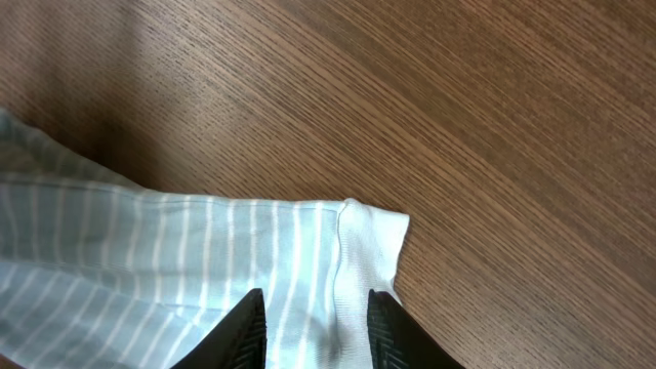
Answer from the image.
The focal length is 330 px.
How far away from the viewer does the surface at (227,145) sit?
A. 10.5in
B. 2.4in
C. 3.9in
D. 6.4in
D.
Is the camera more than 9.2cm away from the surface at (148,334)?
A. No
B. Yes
B.
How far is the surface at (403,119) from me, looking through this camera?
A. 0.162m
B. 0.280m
A.
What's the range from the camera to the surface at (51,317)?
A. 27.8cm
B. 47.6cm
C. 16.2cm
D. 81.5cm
C.
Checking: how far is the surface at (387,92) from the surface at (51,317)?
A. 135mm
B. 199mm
B.
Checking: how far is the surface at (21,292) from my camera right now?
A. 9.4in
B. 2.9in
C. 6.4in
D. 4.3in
C.
